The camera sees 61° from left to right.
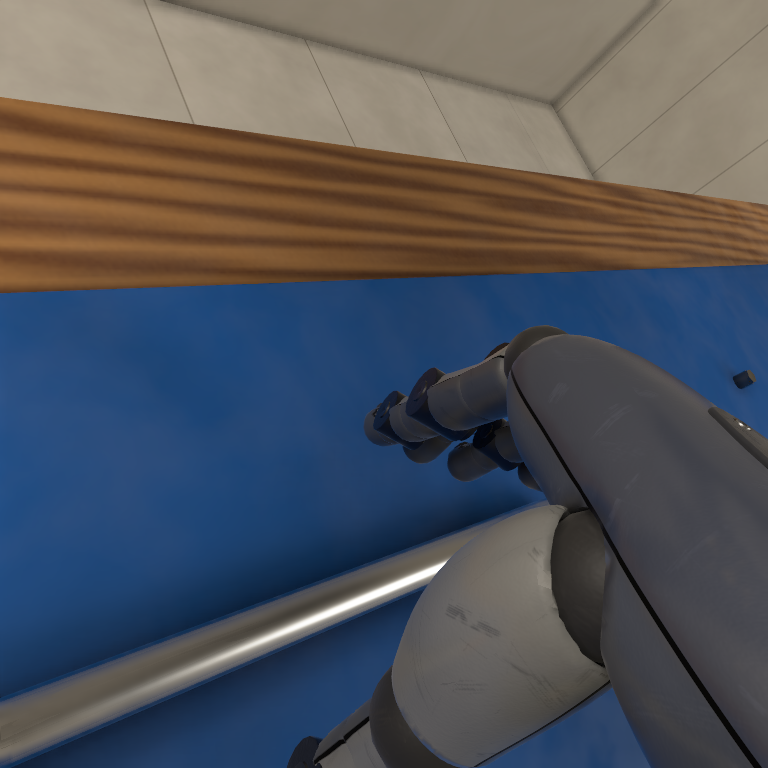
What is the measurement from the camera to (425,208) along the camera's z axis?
0.404 m

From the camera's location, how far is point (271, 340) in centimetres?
27.2

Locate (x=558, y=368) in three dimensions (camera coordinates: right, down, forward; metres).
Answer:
(0.032, -0.003, 0.121)

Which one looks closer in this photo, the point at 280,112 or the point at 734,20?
the point at 280,112

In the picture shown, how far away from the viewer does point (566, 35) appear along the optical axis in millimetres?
2223

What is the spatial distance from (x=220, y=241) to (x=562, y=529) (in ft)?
0.785

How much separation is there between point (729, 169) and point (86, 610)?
2432 mm

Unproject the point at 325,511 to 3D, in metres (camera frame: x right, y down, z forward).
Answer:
(-0.022, 0.049, 0.250)

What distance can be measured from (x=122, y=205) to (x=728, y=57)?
2.405m

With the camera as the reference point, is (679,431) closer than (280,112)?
Yes

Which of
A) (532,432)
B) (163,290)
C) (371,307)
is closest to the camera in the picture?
(532,432)

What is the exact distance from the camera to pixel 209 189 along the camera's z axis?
307 millimetres

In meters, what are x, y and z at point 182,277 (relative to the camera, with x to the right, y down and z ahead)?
(-0.085, -0.045, 0.276)

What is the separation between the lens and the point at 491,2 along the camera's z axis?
1940 millimetres

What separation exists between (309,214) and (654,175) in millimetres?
2320

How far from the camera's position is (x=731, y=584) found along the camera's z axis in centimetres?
7.4

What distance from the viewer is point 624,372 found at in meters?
0.114

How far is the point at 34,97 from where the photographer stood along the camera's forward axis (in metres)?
1.189

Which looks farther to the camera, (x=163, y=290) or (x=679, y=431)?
(x=163, y=290)

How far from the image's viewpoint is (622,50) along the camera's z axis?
2350mm

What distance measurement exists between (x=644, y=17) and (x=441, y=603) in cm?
269.5

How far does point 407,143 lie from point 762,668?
1.915 meters

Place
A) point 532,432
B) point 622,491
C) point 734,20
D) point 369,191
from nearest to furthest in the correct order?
point 622,491, point 532,432, point 369,191, point 734,20
